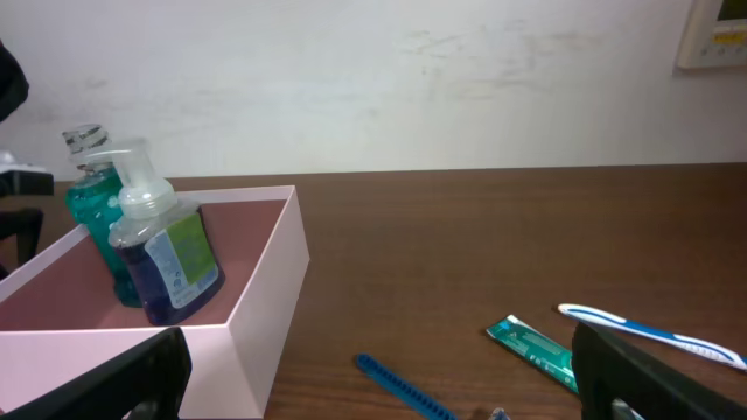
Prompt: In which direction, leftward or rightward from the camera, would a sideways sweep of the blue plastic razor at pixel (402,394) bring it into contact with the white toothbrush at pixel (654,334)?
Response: Rightward

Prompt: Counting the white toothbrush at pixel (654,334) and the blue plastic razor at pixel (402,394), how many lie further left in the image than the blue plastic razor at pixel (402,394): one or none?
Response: None

